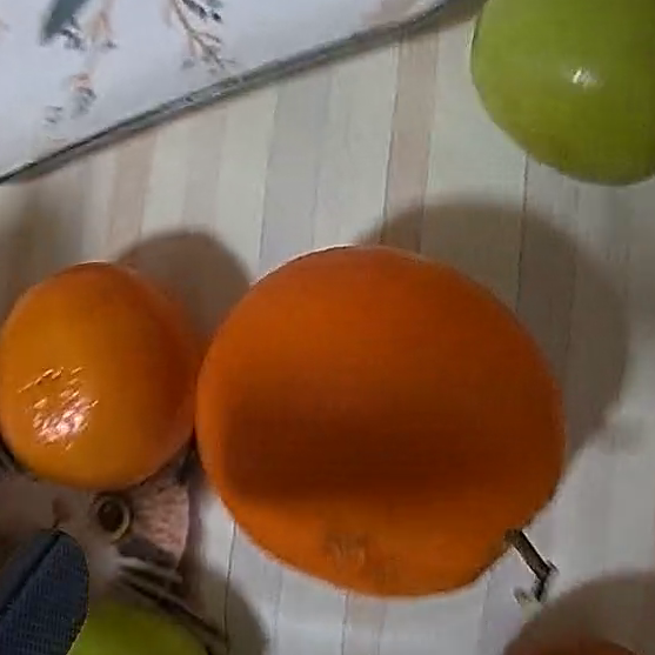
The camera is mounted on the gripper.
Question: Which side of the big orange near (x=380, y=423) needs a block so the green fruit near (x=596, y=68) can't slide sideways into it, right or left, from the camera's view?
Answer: right

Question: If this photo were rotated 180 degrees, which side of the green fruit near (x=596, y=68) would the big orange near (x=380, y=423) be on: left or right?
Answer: right

